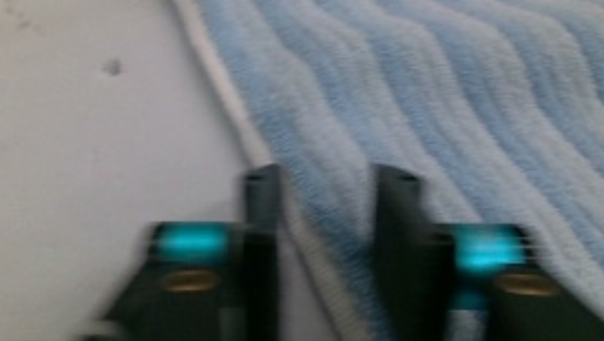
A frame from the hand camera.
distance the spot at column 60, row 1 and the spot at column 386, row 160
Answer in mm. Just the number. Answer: 117
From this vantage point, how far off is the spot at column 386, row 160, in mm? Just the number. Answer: 128
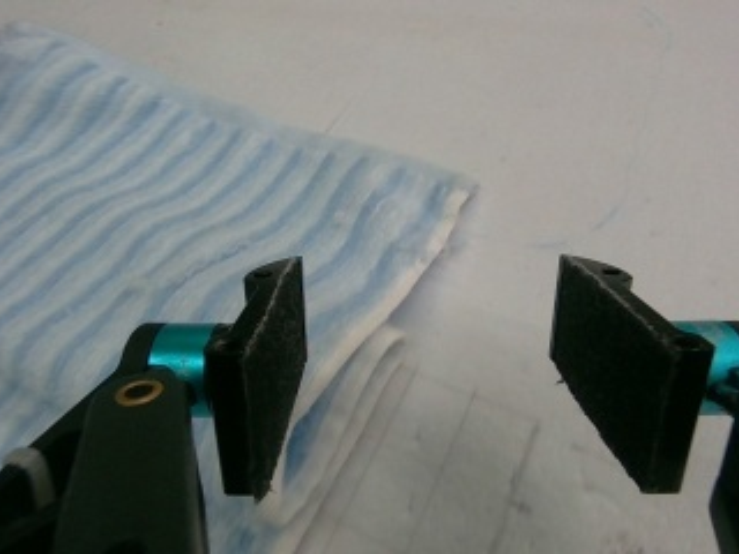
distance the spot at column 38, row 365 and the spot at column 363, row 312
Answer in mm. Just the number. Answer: 117
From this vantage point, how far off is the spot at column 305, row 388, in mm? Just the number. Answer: 154
